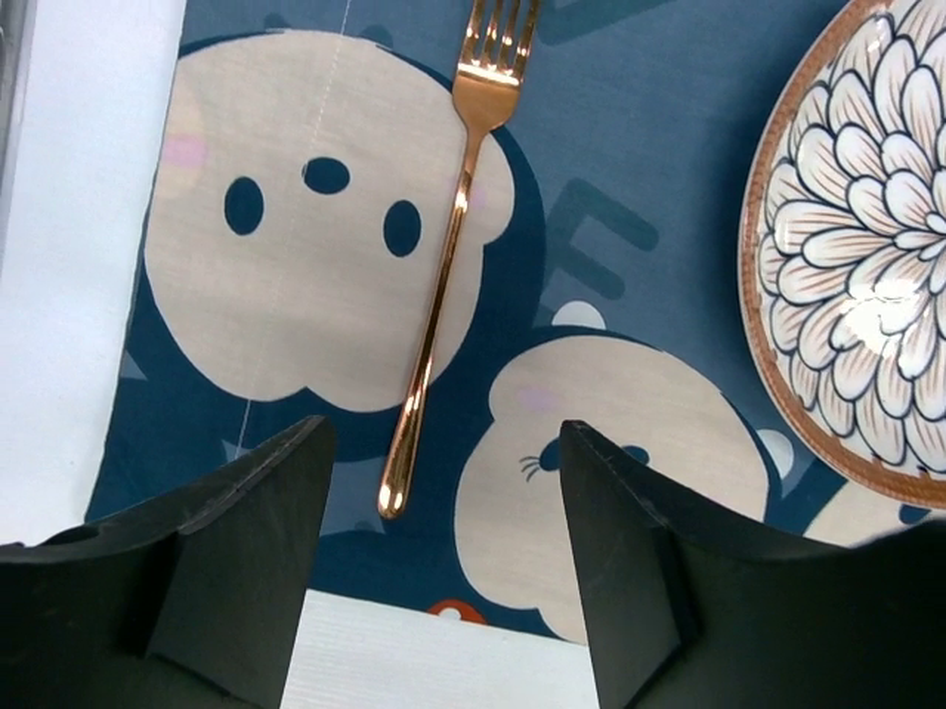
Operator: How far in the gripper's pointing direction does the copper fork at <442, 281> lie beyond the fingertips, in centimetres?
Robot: 7.8 cm
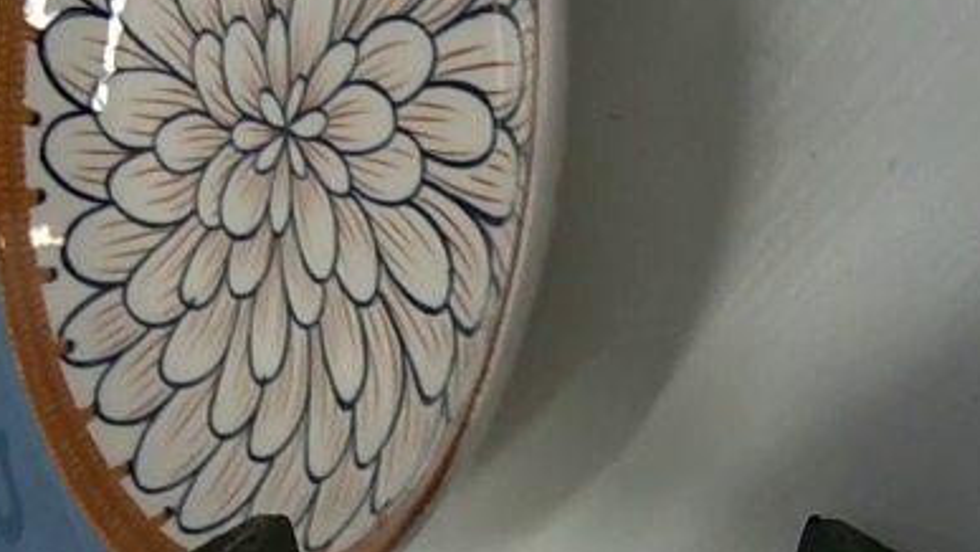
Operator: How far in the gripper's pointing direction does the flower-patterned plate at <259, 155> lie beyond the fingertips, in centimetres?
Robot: 10.9 cm
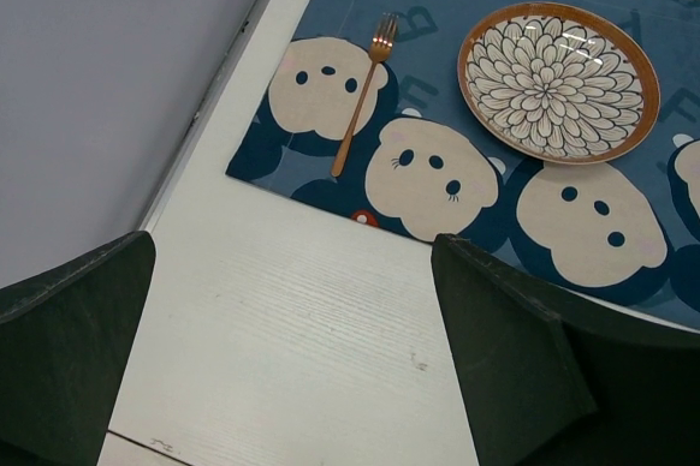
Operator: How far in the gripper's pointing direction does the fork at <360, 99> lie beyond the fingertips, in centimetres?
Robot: 32.5 cm
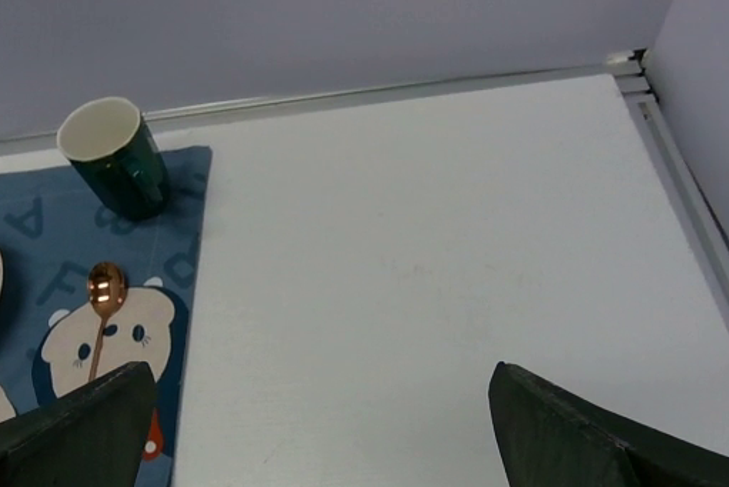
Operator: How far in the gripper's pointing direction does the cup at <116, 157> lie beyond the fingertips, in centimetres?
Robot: 35.0 cm
